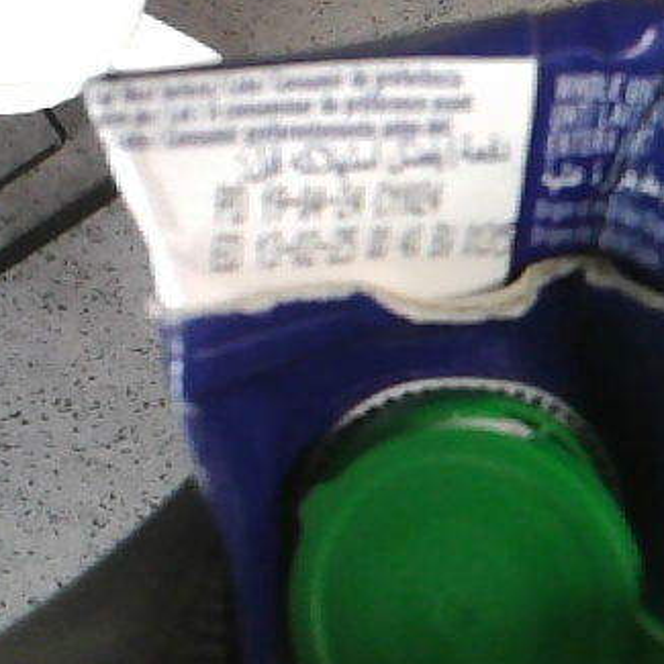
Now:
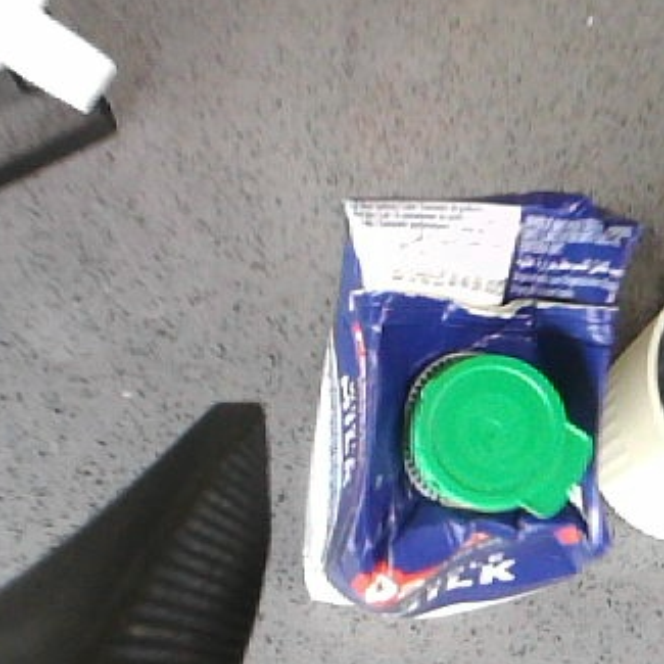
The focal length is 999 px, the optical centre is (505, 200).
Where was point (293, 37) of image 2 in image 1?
[387, 8]
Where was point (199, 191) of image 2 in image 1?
hidden
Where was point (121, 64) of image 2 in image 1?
[221, 59]
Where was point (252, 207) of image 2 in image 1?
hidden
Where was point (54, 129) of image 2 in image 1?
hidden
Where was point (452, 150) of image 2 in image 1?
hidden
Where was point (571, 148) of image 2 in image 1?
out of view
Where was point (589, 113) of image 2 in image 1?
out of view
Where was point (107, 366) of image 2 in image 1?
hidden
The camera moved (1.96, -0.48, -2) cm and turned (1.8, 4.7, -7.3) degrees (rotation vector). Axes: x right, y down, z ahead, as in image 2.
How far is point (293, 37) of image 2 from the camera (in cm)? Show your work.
Match in image 1: (387, 8)
Lens distortion: small
Without the rotation = (387, 8) rotated by (-1.8, -4.7, 7.3) degrees = (328, 19)
Parallax in x = 328 - 293 = 35 px
Pixels from centre = 328 - 505 = -177 px
Depth = (focal length * move right - pixels from centre * move ahead) / parallax = (999 * 1.96 - (-177) * (-2)) / 35 = (1958.04 - 354) / 35 = 1604.04 / 35 = 45.8 cm
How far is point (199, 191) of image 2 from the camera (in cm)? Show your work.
Match in image 1: hidden, so can't triangulate
Estimated depth ≈ 42.9 cm
